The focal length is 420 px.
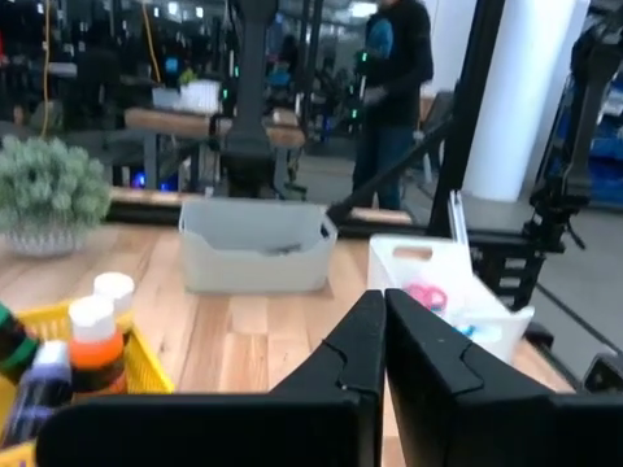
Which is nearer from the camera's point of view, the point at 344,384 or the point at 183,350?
the point at 344,384

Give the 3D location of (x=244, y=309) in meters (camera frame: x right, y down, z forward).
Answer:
(-0.078, 0.090, 0.508)

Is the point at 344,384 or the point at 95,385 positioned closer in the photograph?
the point at 344,384

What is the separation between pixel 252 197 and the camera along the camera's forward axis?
717mm

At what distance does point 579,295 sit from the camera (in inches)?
103.46

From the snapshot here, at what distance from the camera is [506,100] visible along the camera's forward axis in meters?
3.878

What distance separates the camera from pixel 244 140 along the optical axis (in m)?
0.665

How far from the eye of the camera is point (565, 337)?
84.16 inches

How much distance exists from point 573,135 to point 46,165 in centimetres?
84.7

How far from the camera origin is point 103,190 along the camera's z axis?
57.0 centimetres

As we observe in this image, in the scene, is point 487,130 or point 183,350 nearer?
point 183,350

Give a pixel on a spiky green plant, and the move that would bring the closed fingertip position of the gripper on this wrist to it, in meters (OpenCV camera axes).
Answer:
(39,192), offset (-0.329, -0.067, 0.399)

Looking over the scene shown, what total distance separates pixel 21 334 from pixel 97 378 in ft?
0.274

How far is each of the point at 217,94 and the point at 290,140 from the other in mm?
608

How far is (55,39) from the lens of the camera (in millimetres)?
4072

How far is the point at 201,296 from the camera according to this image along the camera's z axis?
0.525 m

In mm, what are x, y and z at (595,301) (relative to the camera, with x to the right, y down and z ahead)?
(1854, 446, 2568)

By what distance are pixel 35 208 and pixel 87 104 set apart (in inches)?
164.28
